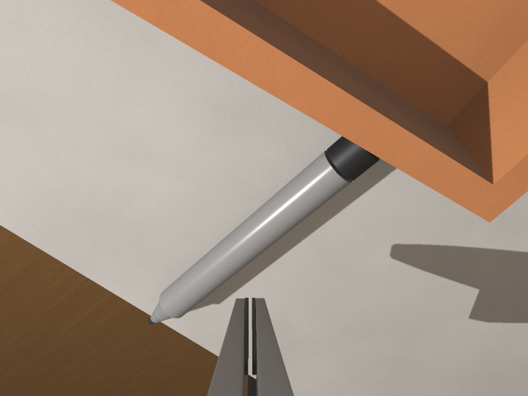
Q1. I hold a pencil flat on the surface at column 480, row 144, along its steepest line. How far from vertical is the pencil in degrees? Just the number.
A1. 0

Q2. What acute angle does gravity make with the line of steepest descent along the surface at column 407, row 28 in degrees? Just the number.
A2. 90

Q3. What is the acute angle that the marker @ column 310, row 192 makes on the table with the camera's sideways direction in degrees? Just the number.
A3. 47

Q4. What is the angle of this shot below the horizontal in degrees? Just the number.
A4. 54

